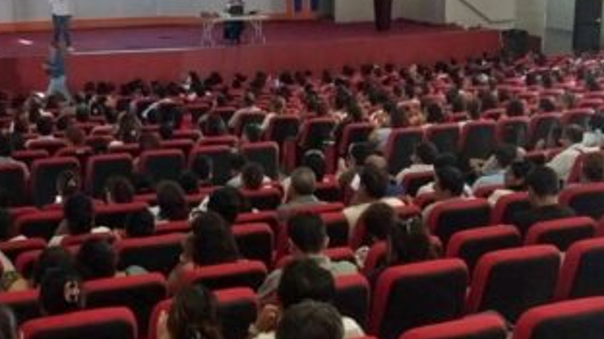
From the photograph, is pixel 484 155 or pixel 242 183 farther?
pixel 484 155

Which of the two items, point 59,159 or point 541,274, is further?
point 59,159

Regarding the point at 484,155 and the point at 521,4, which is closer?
the point at 484,155

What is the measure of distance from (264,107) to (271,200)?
16.9 feet

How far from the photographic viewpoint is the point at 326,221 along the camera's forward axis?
18.9 ft

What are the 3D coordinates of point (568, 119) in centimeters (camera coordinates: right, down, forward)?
(244, -46, 961)

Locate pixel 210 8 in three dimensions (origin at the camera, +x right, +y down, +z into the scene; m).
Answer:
(-1.85, -3.26, 22.01)

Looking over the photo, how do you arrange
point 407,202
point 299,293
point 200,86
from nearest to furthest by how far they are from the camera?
1. point 299,293
2. point 407,202
3. point 200,86

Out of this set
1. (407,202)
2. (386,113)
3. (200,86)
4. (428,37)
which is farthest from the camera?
(428,37)

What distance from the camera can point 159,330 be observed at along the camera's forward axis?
362 cm

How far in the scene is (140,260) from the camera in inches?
208

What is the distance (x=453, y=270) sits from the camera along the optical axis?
4.28m

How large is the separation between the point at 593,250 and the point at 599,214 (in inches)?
73.1

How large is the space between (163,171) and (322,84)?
7.14m

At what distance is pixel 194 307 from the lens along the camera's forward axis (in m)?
3.40

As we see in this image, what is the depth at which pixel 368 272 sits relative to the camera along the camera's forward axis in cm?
487

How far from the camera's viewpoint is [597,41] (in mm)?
21298

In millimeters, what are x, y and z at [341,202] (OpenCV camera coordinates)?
(265, 219, 6982)

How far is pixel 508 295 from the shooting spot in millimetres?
4463

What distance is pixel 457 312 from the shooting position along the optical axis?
174 inches

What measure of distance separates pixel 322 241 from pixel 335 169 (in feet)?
17.8

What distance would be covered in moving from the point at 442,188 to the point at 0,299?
2.87 meters

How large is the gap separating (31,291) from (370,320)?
143cm
